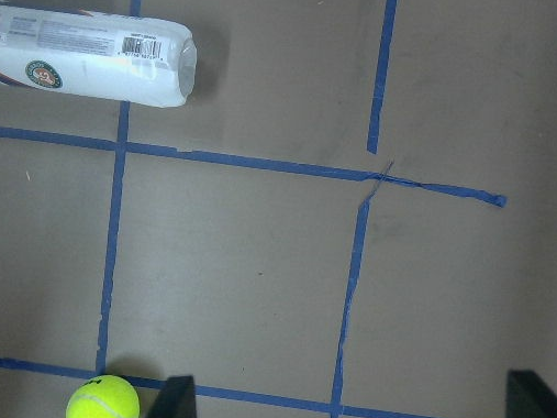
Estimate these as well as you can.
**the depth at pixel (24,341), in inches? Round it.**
Its depth is about 21 in.

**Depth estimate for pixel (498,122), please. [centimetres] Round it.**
The camera is 48 cm from pixel (498,122).

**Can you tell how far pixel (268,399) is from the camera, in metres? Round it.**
It's roughly 0.53 m from the lens.

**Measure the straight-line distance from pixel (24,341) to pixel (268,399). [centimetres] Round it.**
Just about 26 cm.

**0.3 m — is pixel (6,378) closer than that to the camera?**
Nope

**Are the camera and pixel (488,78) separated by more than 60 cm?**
Nope

